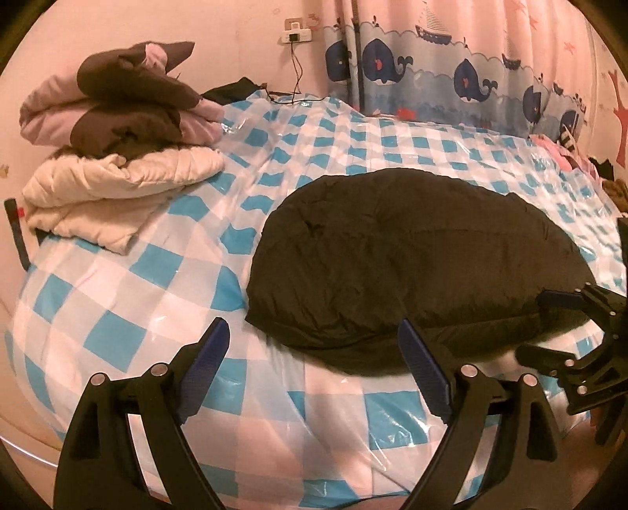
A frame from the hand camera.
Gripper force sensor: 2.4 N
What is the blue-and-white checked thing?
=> A plastic cover
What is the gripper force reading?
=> 2.4 N
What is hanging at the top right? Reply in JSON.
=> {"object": "curtain"}
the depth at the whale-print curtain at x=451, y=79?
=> around 30.7 inches
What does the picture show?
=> A dark padded item lies on a checked plastic cover, with folded bedding to the left, a printed curtain behind and black robot grippers in front.
